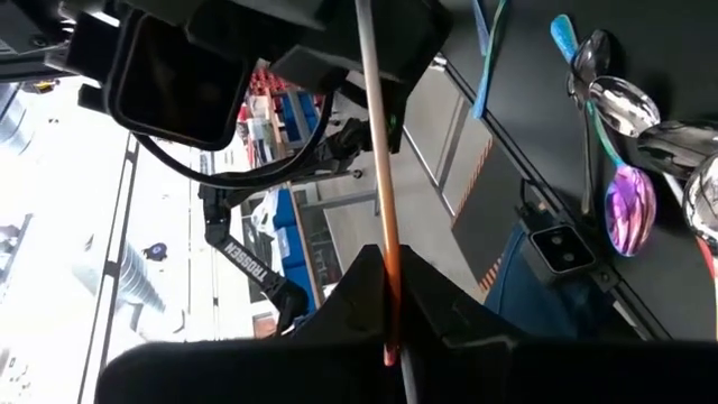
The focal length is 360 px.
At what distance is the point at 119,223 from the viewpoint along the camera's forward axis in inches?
108.68

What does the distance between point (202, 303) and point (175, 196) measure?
1.17 metres

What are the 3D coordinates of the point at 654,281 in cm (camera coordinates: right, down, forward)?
(22.3, 5.9, 26.8)

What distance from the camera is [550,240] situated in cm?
32.1

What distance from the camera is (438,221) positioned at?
2563mm

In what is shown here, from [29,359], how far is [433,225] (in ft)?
8.71

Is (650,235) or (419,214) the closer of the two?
(650,235)

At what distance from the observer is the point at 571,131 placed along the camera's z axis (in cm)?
32.1

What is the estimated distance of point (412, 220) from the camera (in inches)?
121.51

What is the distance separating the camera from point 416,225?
301.7 centimetres

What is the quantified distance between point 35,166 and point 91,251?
694mm

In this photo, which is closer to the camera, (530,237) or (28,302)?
(530,237)

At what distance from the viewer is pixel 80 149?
287.6 cm

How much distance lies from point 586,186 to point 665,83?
0.10 m

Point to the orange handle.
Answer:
(387, 240)

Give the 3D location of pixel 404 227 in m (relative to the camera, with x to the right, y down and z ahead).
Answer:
(0.440, 0.227, 3.333)

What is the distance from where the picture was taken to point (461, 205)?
7.124 ft

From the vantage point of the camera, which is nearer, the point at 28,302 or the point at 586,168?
the point at 586,168
